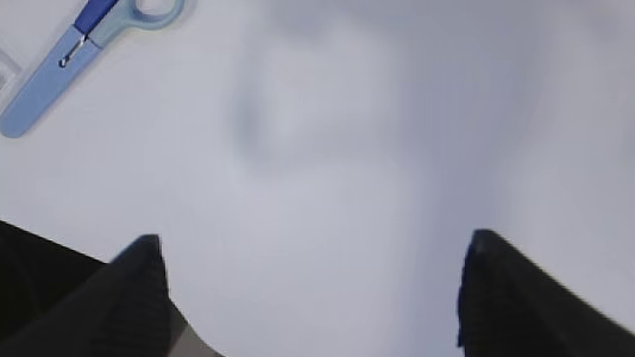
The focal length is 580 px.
The TCP must translate sideways to align with the blue scissors, by nine centimetres left.
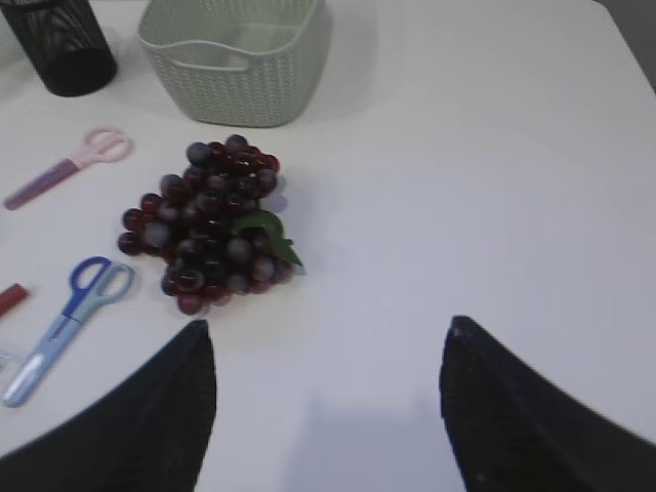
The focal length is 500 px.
The TCP must translate sideways to align with the blue scissors, by seventeen centimetres left.
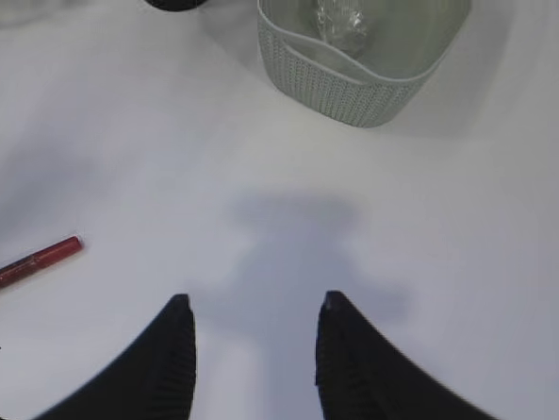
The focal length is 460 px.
The TCP must translate sideways to align with the red pen, by eighteen centimetres left.
